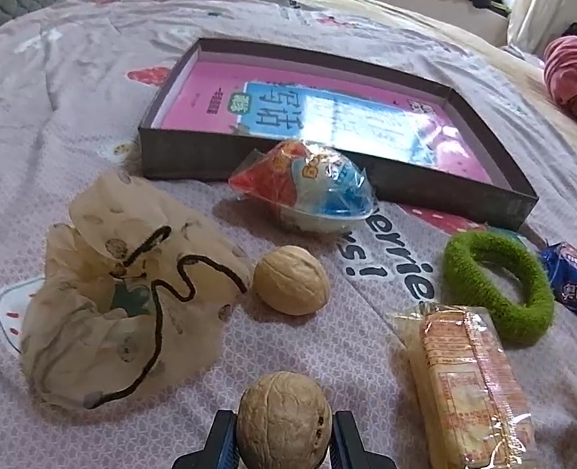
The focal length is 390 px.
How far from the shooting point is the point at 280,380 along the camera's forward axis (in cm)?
10.7

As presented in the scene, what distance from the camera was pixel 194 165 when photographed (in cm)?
25.0

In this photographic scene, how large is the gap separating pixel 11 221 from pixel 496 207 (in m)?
0.329

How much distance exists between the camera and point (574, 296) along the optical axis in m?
0.215

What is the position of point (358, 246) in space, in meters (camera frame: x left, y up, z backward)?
(-0.040, -0.006, -0.226)

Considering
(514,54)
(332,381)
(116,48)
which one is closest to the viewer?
(332,381)

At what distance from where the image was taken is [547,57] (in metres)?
0.829

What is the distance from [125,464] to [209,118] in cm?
26.5

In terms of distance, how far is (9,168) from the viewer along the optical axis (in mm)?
222

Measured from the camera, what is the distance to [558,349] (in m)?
0.184

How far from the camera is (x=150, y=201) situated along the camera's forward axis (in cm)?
14.5

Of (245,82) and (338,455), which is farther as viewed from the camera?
(245,82)

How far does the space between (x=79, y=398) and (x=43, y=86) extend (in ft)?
1.155

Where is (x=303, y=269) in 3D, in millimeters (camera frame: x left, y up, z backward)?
(-7, -15, -168)

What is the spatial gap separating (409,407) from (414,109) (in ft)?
1.168

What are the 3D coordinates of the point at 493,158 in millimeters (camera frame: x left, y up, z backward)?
(-196, 82, -343)

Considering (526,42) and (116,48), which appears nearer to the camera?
(116,48)

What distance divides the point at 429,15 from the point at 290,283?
295.2 cm

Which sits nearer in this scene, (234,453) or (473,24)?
(234,453)

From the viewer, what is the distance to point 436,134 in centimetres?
37.9

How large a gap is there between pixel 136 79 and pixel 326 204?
271 millimetres

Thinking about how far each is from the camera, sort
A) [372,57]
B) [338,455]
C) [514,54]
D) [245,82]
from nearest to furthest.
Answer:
[338,455] → [245,82] → [372,57] → [514,54]

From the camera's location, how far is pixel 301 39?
0.519m
